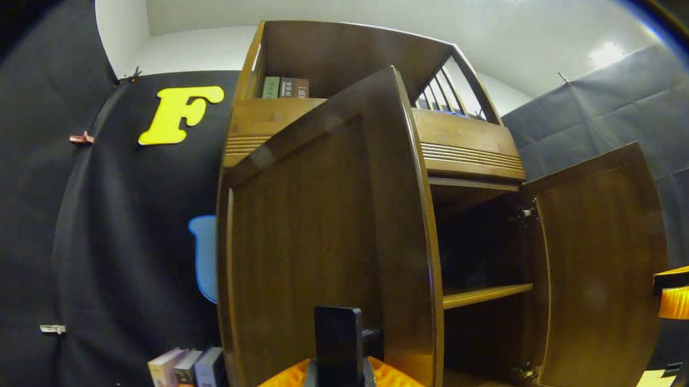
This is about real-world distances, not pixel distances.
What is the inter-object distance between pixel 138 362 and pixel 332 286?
775 millimetres

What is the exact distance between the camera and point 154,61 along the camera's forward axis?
1.284m

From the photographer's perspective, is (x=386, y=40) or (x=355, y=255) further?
(x=386, y=40)

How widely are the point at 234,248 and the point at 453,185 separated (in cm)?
37.0

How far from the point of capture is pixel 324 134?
0.224 m

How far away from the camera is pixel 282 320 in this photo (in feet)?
0.702

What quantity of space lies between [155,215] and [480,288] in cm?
88.6

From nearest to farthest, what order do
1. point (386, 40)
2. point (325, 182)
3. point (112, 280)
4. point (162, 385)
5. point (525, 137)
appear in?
point (325, 182) < point (162, 385) < point (112, 280) < point (386, 40) < point (525, 137)

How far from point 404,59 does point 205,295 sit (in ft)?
3.369

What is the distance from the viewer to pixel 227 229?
333 mm

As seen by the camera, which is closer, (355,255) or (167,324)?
(355,255)

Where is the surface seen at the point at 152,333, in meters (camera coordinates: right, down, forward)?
(-0.541, 0.419, 0.502)

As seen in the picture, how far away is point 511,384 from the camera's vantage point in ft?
1.205

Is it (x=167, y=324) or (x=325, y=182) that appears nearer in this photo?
(x=325, y=182)

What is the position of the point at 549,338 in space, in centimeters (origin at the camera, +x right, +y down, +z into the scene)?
(40.8, 29.4, 32.7)

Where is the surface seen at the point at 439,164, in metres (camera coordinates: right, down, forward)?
(0.160, -0.060, 0.432)

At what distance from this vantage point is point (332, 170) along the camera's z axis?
0.209 metres

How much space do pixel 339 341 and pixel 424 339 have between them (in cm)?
5.0

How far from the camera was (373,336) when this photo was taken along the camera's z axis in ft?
0.441

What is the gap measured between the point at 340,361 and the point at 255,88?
68.5cm

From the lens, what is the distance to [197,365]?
0.332 m

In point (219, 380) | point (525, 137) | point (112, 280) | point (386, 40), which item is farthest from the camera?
point (525, 137)

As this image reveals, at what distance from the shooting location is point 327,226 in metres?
0.200
